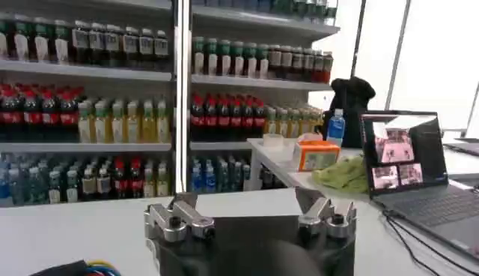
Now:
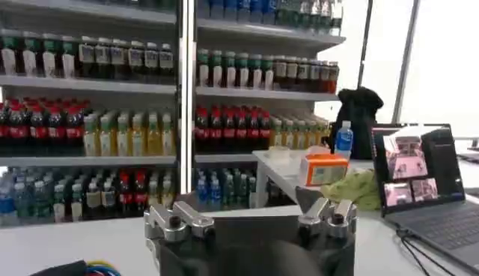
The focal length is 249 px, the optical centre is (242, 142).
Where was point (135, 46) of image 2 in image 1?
[130, 32]
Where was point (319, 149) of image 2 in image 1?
[312, 136]
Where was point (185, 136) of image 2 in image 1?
[180, 124]
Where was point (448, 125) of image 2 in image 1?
[435, 113]
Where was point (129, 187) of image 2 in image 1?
[125, 174]
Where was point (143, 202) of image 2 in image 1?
[138, 189]
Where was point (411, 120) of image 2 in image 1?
[401, 108]
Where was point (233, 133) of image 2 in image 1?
[228, 121]
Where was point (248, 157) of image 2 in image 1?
[243, 145]
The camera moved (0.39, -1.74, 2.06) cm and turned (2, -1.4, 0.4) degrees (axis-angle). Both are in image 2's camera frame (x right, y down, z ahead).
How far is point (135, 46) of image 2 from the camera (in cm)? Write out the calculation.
Same point in image 1: (130, 32)
Lens distortion: small
Without the rotation = (130, 32) rotated by (-2, 1.4, -0.4) degrees = (138, 44)
Parallax in x = 138 − 135 = 3 px, too small to triangulate
Depth ≈ 120.9 cm
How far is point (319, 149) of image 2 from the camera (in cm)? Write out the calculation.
Same point in image 1: (312, 136)
Lens distortion: small
Without the rotation = (312, 136) rotated by (-2, 1.4, -0.4) degrees = (319, 144)
Parallax in y = 144 − 149 = -5 px, too small to triangulate
Depth ≈ 90.7 cm
